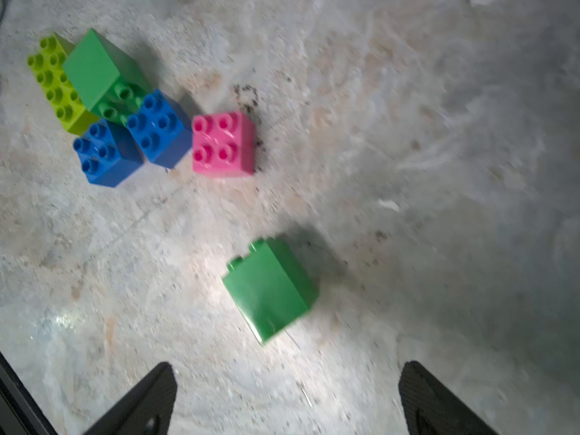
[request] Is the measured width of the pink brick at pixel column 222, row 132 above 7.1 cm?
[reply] no
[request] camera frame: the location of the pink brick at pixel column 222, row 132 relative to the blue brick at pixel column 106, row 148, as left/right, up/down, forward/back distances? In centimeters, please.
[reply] 8.1 right / 0.3 up / 1.9 back
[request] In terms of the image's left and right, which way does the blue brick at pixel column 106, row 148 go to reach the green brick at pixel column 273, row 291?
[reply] right
